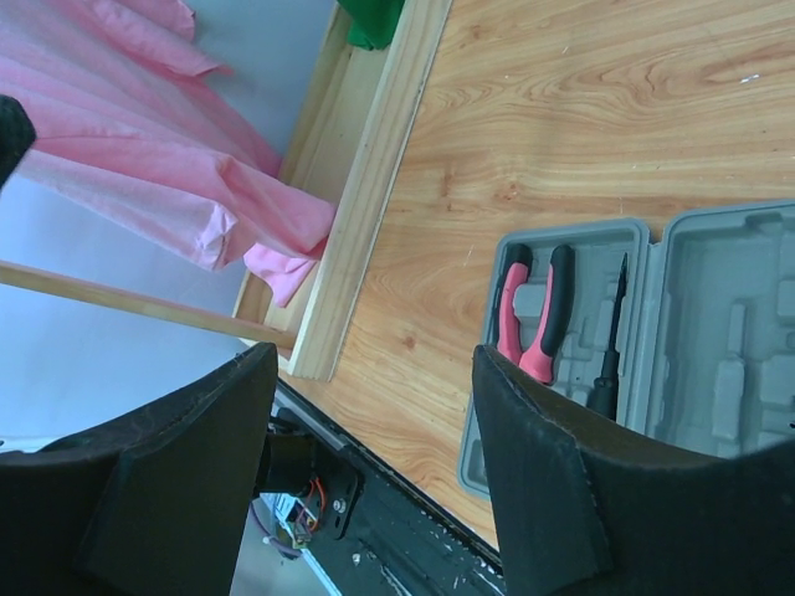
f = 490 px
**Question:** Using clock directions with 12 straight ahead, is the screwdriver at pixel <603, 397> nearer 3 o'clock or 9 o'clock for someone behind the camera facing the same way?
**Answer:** 3 o'clock

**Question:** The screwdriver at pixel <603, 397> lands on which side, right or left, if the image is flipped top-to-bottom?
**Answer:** right

